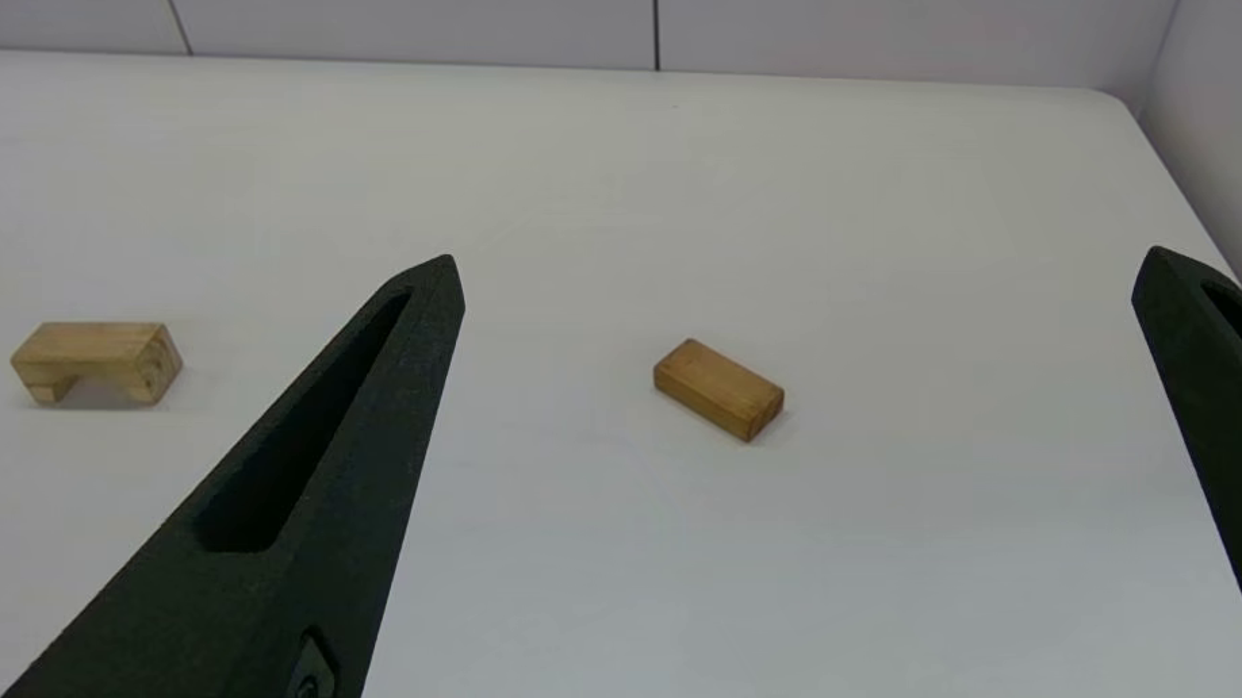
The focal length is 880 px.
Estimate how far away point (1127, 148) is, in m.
0.64
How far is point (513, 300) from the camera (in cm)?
49.9
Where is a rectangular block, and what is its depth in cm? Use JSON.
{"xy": [704, 380], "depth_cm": 43.0}
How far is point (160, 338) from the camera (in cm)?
43.7
